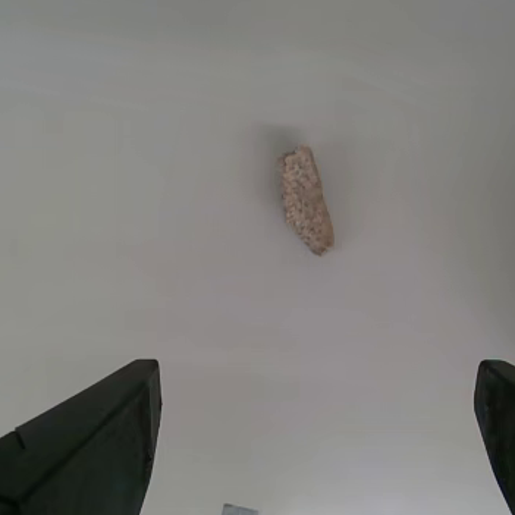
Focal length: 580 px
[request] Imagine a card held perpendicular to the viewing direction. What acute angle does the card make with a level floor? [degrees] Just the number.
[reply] 2
